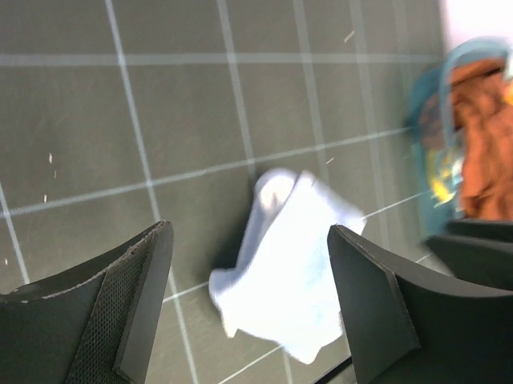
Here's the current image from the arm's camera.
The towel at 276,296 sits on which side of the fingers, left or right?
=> Right.
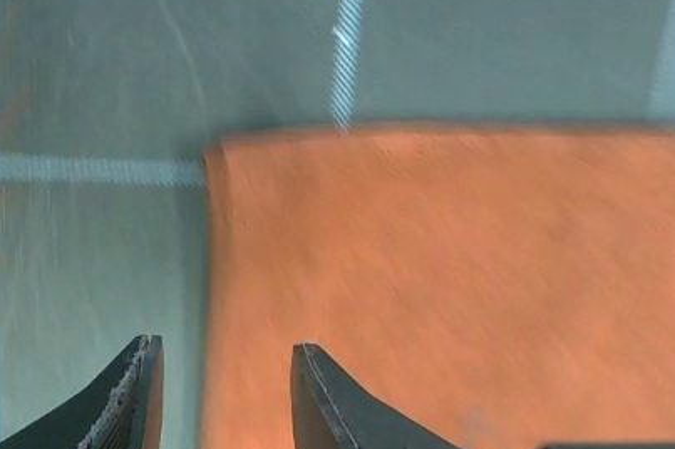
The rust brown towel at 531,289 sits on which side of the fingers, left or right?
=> Right.
